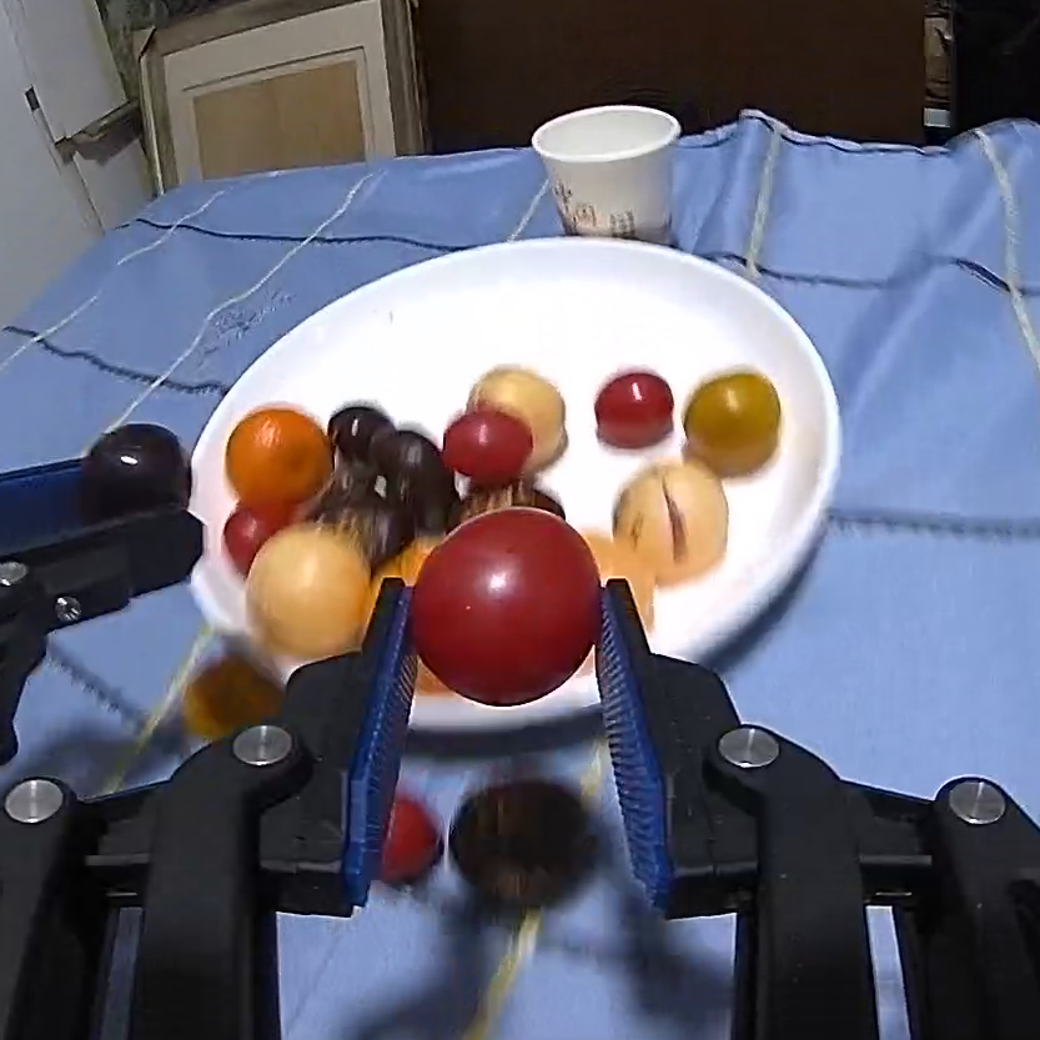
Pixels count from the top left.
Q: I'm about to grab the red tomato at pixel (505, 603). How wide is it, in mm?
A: Approx. 28 millimetres.
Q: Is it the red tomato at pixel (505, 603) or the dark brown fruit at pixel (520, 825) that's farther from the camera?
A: The dark brown fruit.
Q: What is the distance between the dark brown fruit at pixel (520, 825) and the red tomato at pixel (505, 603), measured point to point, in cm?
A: Approx. 11.2 centimetres.
